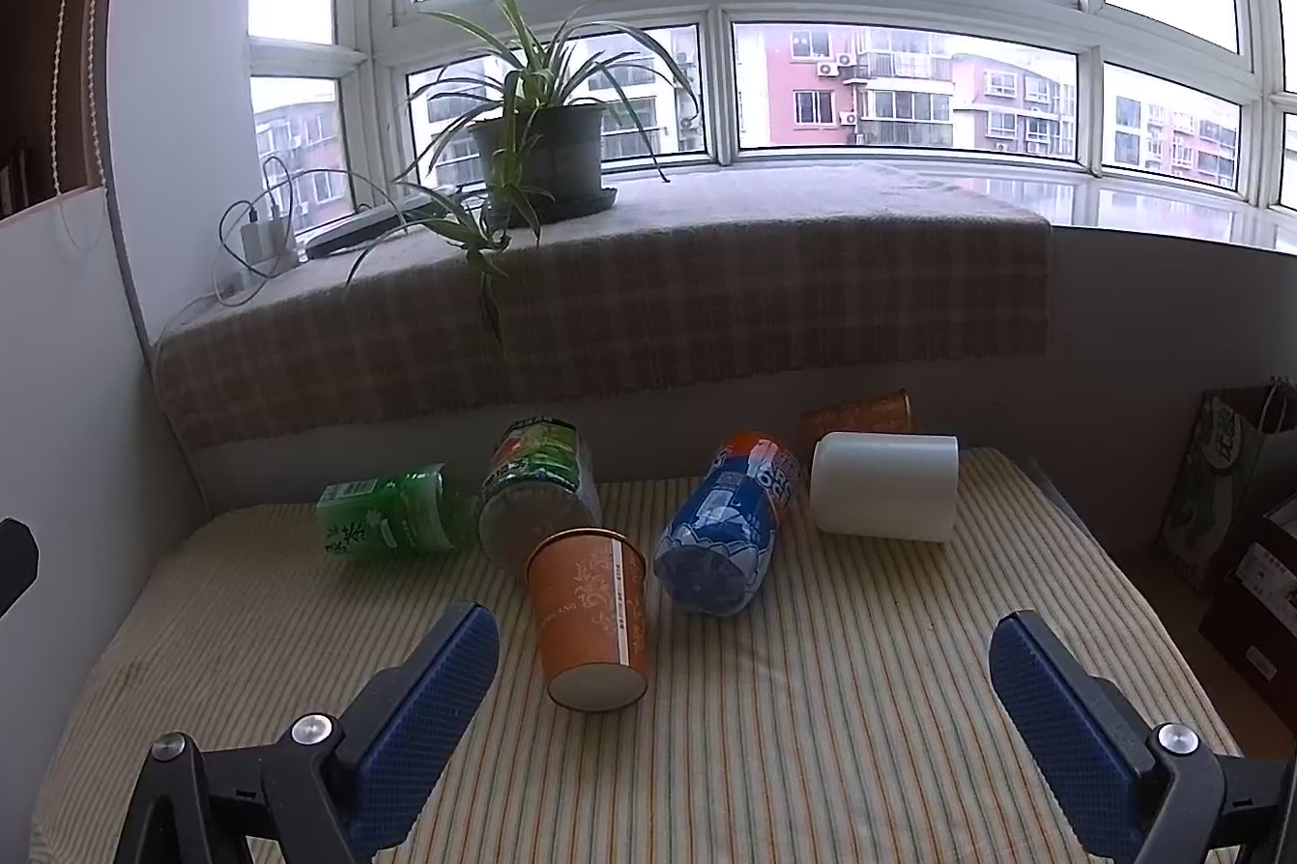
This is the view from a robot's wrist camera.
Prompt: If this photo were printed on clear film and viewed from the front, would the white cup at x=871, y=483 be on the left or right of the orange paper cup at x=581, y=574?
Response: right

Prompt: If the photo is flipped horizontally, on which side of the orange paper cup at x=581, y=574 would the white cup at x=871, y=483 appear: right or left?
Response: left

